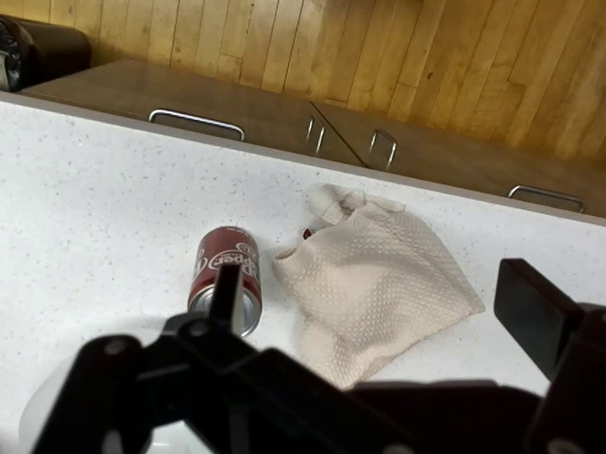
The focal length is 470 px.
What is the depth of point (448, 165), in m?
0.746
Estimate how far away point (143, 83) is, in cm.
83.3
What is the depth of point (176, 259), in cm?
44.6
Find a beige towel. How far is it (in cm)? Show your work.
Pixel: (376, 283)
Opposite edges: (299, 306), (431, 230)
Size in the image = √((431 - 299)² + (306 - 230)²) = 152 px
Actual size ≈ 13.4 cm
Depth = focal length · actual size / size in the image = 470 · 13.4 / 152 = 41.4 cm
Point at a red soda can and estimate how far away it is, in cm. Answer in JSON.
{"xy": [227, 244], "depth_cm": 39.9}
